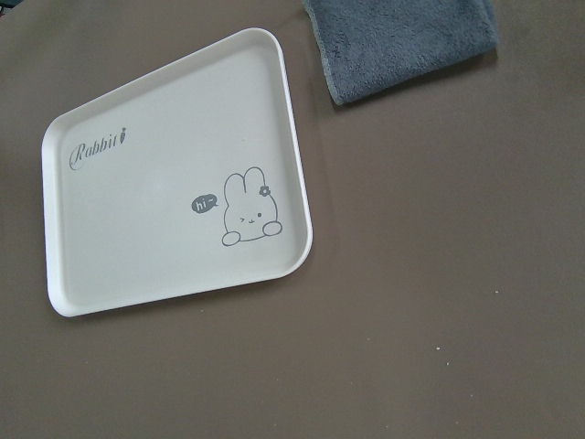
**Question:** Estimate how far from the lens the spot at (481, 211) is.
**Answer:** 11.4 in

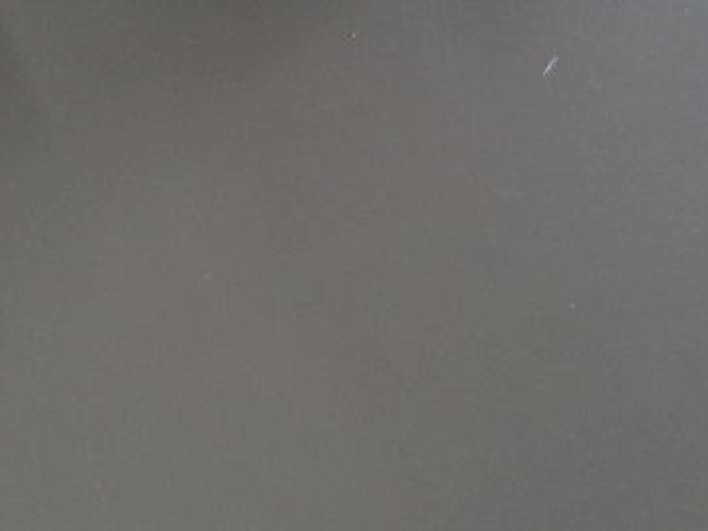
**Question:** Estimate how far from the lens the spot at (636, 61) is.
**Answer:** 15.1 in

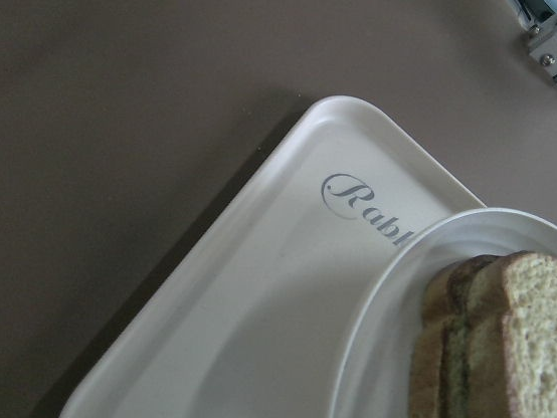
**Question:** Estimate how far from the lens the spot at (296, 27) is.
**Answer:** 10.6 in

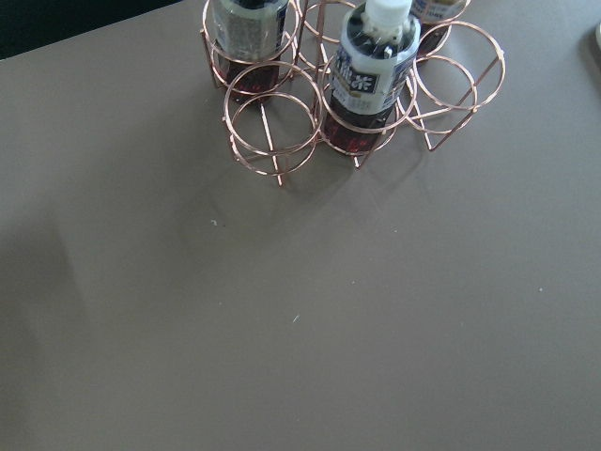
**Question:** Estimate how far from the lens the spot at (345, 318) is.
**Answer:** 18.2 in

